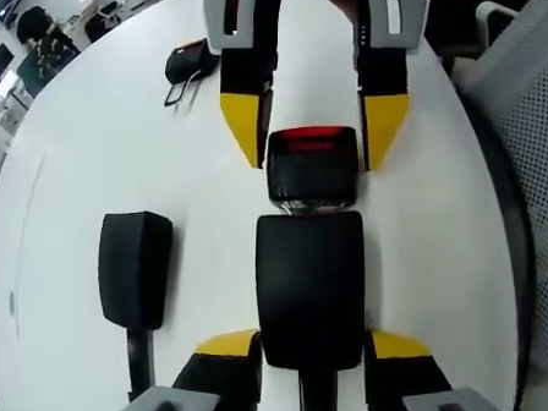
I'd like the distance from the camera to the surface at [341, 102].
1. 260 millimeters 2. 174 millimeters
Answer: 2
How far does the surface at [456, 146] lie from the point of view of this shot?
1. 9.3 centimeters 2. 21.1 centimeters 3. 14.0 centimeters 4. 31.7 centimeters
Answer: 3
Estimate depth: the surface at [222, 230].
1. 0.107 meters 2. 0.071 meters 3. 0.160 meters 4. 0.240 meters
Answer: 3
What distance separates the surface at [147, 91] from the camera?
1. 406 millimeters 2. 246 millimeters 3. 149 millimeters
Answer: 2
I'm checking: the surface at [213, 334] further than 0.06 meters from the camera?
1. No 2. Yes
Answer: 2
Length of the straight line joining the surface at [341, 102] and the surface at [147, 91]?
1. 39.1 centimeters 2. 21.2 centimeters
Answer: 2
